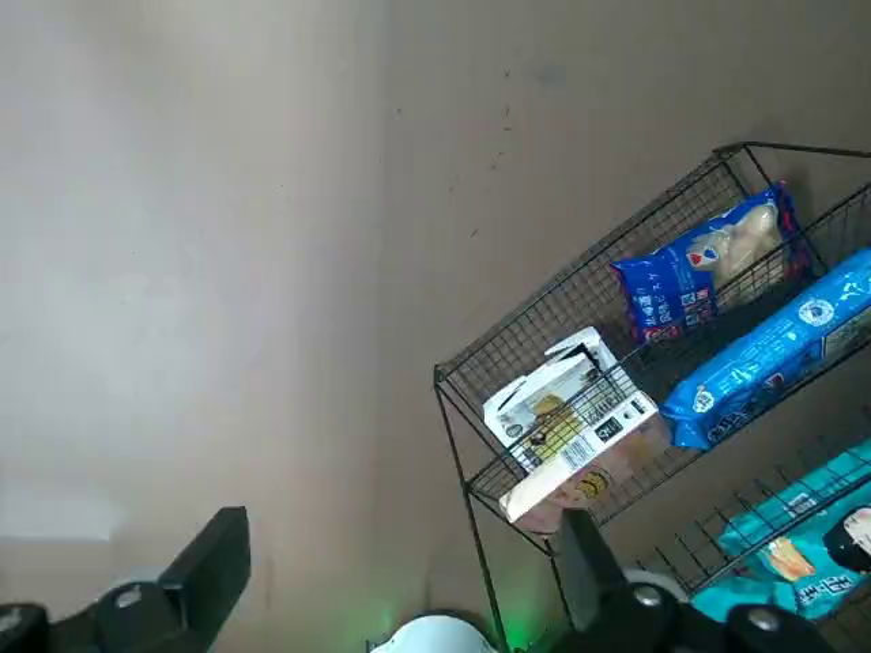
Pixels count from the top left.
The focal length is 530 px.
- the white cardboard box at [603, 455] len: 14.8 centimetres
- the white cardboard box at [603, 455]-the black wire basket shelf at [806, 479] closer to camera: The black wire basket shelf
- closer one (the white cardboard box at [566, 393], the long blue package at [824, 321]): The long blue package
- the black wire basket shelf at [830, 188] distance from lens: 57.4 centimetres
